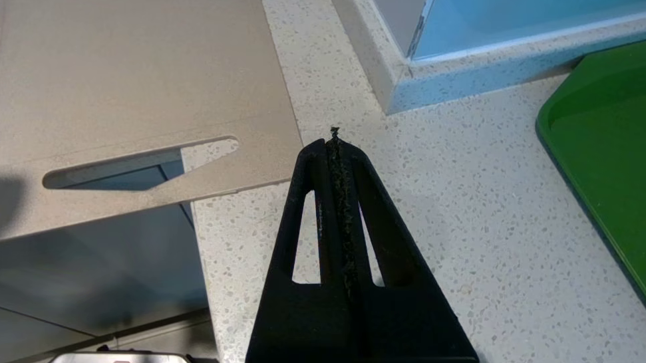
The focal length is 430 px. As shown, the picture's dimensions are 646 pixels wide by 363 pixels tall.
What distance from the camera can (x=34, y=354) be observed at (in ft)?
3.02

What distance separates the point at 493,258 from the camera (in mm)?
306

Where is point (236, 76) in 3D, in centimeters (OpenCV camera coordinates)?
(-7.6, -9.2, 37.0)

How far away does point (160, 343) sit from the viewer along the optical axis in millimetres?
1023

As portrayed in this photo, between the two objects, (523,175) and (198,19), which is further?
(198,19)

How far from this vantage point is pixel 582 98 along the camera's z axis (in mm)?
358

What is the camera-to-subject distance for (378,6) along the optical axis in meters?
0.35

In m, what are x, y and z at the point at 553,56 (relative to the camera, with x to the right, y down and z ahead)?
(0.184, -0.101, 0.357)

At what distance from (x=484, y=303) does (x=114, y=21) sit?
1.301 ft

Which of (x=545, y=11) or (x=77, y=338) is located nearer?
(x=545, y=11)

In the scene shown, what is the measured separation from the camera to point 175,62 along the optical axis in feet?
1.23

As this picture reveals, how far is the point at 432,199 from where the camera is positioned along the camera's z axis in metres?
0.33

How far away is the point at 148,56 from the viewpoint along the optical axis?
375 millimetres

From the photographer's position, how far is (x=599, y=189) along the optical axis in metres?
0.33

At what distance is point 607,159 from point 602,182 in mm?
22

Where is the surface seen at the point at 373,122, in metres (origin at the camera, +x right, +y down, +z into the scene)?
(0.040, -0.048, 0.354)

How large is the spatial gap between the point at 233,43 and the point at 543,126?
0.27 meters

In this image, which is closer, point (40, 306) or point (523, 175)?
point (523, 175)

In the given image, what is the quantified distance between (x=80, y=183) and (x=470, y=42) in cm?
32.4

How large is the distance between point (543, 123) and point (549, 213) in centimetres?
7.4

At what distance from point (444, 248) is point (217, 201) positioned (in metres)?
0.17

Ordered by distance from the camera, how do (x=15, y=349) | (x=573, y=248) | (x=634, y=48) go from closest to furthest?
(x=573, y=248), (x=634, y=48), (x=15, y=349)

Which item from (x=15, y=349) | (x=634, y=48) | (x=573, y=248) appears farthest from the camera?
(x=15, y=349)
